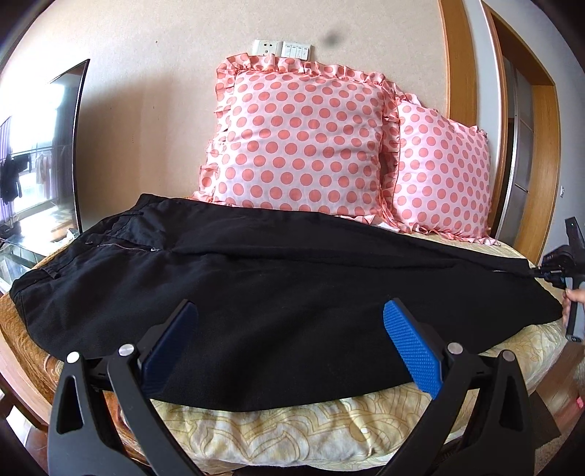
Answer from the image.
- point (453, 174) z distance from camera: 49 cm
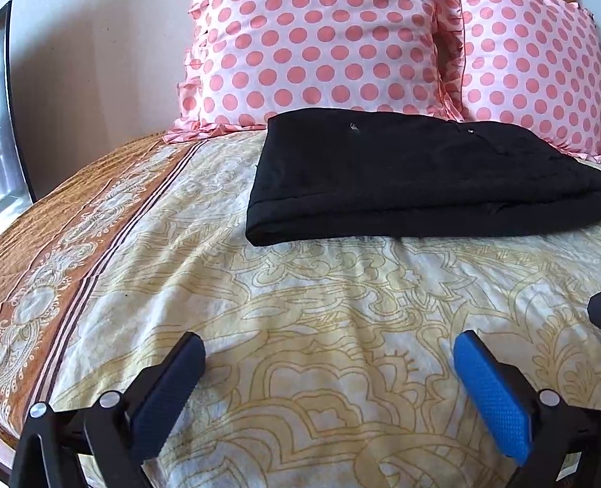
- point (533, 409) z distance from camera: 5 cm
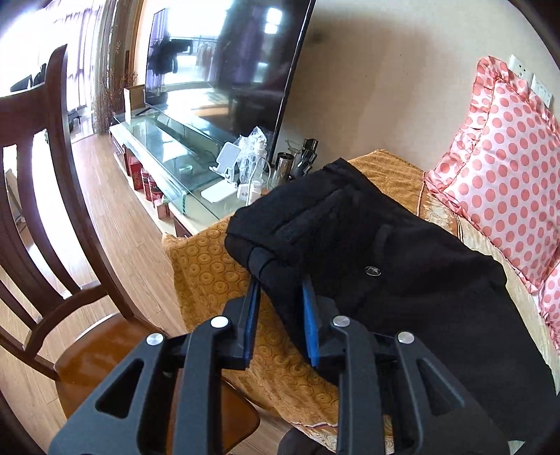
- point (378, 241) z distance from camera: 18 cm
